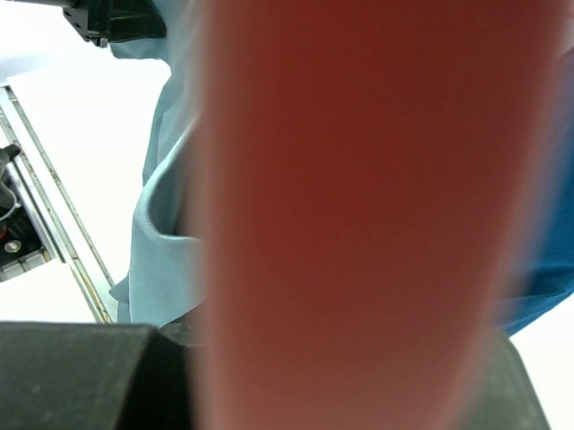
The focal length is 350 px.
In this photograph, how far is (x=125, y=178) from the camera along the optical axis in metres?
0.620

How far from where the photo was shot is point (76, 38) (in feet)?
2.365

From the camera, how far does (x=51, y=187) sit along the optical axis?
59.1 cm

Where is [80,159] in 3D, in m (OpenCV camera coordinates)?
(-0.370, -0.110, 0.622)

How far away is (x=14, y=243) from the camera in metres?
0.526

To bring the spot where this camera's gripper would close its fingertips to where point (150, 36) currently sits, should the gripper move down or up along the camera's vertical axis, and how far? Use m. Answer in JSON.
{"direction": "up", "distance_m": 0.214}

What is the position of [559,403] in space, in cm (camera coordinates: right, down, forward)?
(44.2, 29.8, 56.6)

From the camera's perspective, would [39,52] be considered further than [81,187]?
Yes

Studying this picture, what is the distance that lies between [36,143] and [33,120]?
5.4 centimetres

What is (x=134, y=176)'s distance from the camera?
2.050ft

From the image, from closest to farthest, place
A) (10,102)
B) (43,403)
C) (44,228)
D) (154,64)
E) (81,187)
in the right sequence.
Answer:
(43,403) → (44,228) → (81,187) → (10,102) → (154,64)

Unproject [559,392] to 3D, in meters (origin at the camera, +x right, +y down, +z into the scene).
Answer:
(0.451, 0.286, 0.578)

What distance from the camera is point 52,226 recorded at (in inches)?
22.06

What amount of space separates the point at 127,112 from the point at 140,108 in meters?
0.025

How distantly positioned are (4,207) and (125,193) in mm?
170

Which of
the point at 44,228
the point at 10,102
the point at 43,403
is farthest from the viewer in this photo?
the point at 10,102

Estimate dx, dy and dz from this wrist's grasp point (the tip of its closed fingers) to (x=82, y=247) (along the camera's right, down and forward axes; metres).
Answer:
(-0.318, 0.027, 0.404)

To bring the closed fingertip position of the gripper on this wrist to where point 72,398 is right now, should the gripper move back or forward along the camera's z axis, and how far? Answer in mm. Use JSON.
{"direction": "back", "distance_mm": 120}

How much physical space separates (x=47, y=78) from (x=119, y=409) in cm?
86.3

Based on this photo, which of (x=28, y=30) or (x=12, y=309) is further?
(x=28, y=30)

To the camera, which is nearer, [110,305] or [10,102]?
[110,305]

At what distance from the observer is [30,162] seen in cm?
60.7

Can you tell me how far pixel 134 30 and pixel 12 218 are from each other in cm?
38.2

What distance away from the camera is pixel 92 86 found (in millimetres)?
707

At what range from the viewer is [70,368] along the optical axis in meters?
0.031

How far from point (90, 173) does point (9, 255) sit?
0.587 feet

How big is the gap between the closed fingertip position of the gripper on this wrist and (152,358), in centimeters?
10.7
